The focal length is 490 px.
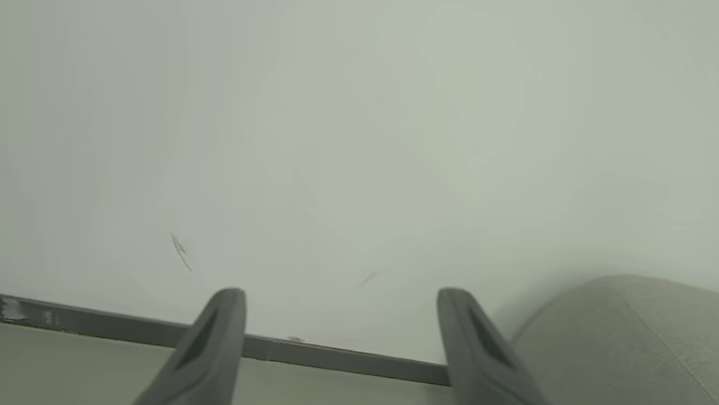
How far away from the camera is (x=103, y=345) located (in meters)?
0.660

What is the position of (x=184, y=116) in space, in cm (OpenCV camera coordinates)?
(-19.3, -9.4, 54.2)

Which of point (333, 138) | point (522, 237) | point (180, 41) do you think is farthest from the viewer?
point (522, 237)

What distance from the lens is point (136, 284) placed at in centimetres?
64.3

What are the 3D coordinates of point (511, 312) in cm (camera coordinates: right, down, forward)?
(24.1, 17.6, 76.9)

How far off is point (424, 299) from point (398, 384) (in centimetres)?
17.1

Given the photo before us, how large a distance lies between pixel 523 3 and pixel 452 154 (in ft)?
0.596

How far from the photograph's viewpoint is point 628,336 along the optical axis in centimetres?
57.5

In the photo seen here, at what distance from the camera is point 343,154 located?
23.30 inches

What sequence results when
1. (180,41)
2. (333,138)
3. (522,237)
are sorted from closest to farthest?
(180,41), (333,138), (522,237)

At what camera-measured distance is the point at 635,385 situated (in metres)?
0.537

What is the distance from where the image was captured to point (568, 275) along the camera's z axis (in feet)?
2.426

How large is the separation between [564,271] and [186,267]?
546mm

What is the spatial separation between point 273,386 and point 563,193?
491 millimetres

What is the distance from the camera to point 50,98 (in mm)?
508

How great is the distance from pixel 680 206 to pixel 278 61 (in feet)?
1.931

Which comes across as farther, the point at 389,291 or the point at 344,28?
the point at 389,291

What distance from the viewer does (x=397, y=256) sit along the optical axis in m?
0.682

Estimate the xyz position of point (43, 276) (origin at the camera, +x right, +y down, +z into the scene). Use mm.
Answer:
(-410, 95, 613)

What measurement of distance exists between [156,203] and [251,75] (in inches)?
7.81

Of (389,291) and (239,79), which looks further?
(389,291)

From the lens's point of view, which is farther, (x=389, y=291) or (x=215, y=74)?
(x=389, y=291)

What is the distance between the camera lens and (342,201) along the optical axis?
0.625 meters
